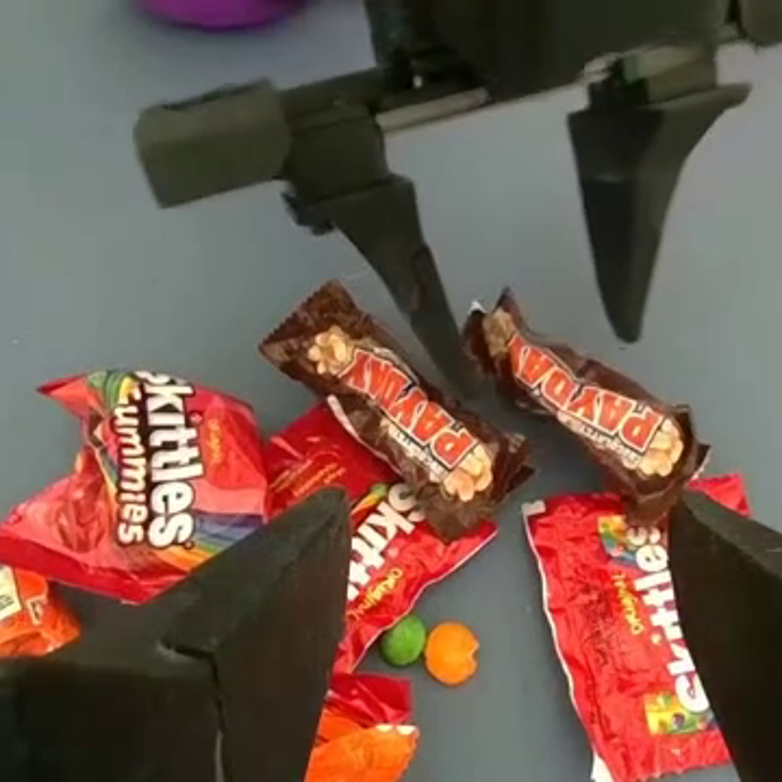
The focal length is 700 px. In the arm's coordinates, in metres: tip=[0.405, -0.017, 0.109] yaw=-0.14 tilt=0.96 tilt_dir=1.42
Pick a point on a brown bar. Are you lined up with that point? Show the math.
Brown bar: pixel (591, 413)
Where the gripper would land if lowered straight down: (477, 676)
Offset right in the image ≈ 0.033 m
Offset up in the image ≈ 0.067 m
Image right, in the arm's axes = (cos(yaw), sin(yaw)) = (cos(-0.14), sin(-0.14)) = (0.990, -0.140)
Image up, in the arm's axes = (-sin(yaw), cos(yaw)) = (0.140, 0.990)
Move = offset right · image right + offset up · image up = 0.033 · (0.990, -0.140) + 0.067 · (0.140, 0.990) = (0.042, 0.062) m
New position = tip + move = (0.405, -0.017) + (0.042, 0.062) = (0.447, 0.045) m
Distance to move = √(0.042² + 0.062²) = 0.075 m
Lined up (within 0.02 m)? 0.075 ≥ 0.02, so no
